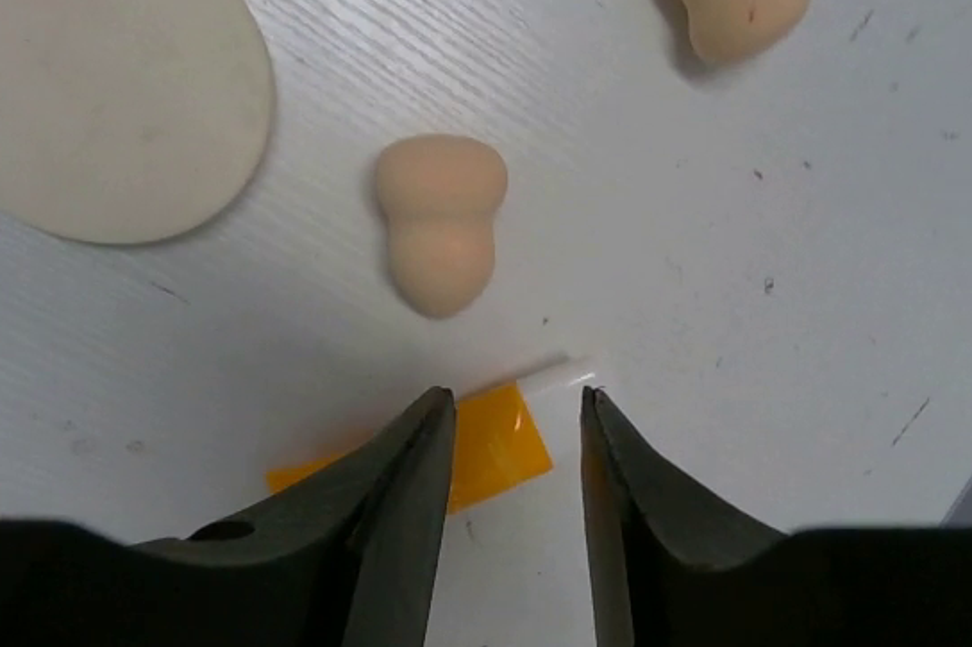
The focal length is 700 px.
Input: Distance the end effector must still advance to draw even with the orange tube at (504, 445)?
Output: 1.3 inches
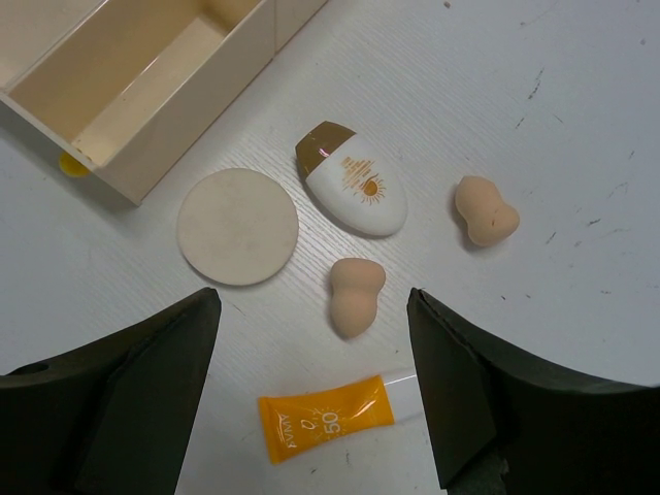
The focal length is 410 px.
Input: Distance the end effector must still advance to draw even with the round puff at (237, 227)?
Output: 4.8 inches
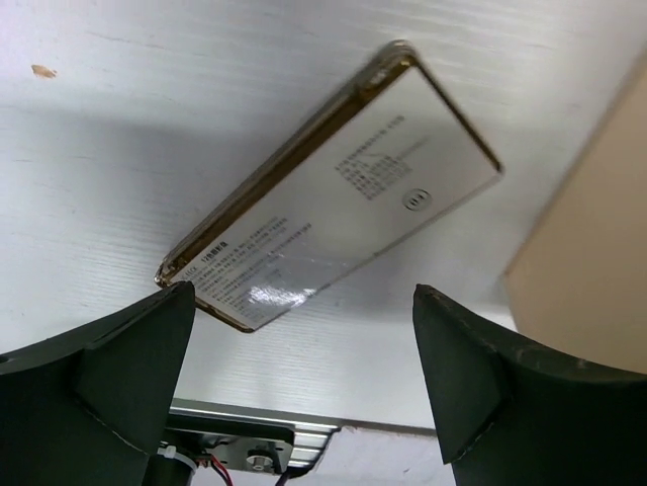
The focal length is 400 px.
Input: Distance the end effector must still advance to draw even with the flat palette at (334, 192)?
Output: 0.8 inches
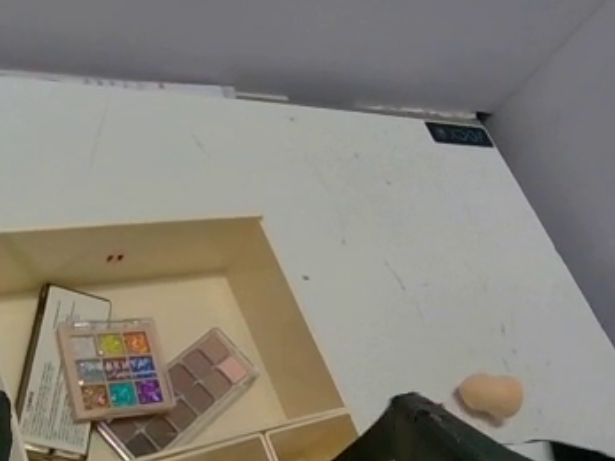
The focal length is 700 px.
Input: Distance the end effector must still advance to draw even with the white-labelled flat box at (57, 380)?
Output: 7.3 inches
